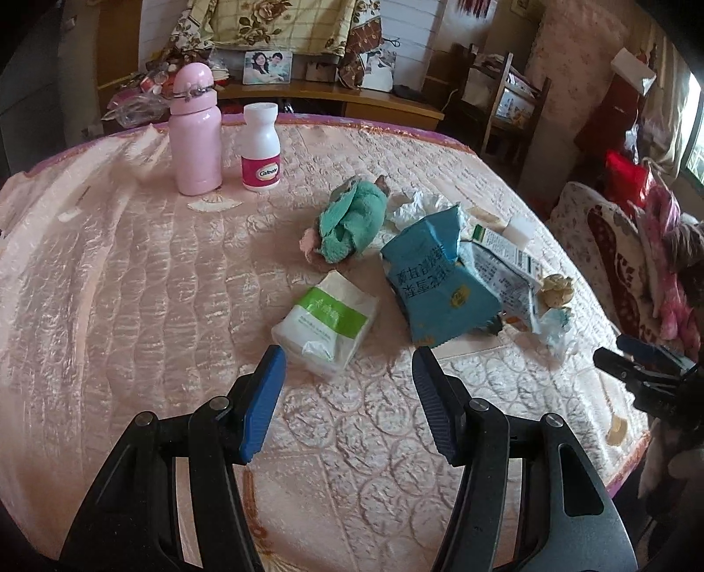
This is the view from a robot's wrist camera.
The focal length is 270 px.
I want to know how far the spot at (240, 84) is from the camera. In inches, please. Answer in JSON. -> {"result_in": 40.0}
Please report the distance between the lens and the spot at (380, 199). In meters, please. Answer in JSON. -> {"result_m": 0.268}
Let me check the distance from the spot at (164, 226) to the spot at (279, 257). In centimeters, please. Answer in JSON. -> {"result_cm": 14.5}
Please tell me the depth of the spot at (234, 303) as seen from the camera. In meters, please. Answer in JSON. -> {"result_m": 0.205}
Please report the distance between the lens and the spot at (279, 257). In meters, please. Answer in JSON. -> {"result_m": 0.244}
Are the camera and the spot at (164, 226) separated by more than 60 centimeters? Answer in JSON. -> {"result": false}
